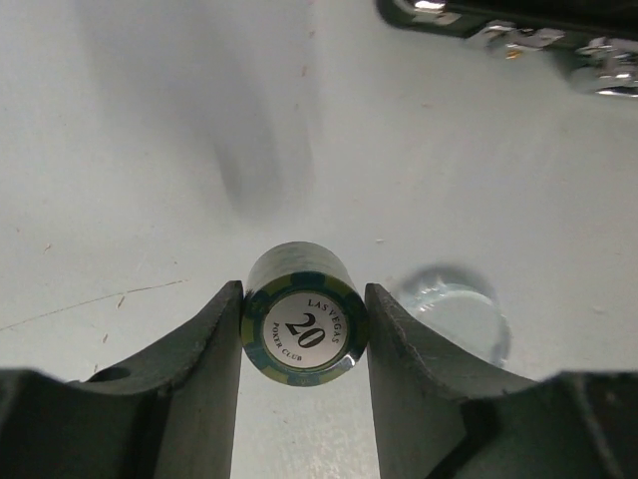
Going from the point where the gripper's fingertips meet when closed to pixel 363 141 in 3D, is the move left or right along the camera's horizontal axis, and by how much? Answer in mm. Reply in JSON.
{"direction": "right", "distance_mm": 24}

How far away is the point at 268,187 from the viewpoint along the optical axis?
18.9 cm

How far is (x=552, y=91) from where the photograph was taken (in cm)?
20.0

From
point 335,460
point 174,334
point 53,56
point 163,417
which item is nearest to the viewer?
point 163,417

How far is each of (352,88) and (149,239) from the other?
11.0 centimetres

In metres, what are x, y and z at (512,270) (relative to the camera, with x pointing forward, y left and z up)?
(0.219, -0.099, -0.016)

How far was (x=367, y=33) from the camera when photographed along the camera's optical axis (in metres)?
0.18

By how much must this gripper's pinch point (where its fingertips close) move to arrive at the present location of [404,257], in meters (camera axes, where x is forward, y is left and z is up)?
(0.058, -0.045, 0.009)

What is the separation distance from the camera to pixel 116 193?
0.590 feet

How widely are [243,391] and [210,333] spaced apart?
12.8cm

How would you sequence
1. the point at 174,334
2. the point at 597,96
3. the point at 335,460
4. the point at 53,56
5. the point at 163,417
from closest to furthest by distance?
the point at 163,417
the point at 174,334
the point at 53,56
the point at 597,96
the point at 335,460

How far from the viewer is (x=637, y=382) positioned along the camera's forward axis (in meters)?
0.03

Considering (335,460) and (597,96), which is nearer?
(597,96)

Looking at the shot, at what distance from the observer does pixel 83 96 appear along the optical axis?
0.556ft

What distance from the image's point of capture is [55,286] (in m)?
0.18

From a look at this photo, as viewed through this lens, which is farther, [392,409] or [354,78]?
[354,78]

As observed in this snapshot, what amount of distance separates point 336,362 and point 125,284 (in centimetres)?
10.8

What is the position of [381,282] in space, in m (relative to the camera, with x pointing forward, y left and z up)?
(0.209, -0.030, -0.021)

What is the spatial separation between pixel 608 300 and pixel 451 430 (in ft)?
0.72

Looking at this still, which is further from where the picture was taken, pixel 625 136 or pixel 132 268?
pixel 625 136

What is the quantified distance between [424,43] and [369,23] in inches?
1.01

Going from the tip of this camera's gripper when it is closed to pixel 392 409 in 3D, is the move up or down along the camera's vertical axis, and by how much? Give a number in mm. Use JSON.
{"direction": "down", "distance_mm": 24}

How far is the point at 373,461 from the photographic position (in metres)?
0.23

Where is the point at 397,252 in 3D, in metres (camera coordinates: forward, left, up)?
(0.206, -0.037, -0.006)

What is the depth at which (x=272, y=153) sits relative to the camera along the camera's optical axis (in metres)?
0.19

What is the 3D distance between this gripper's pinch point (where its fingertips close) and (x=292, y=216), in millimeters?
54

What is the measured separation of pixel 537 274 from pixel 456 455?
18.6 centimetres
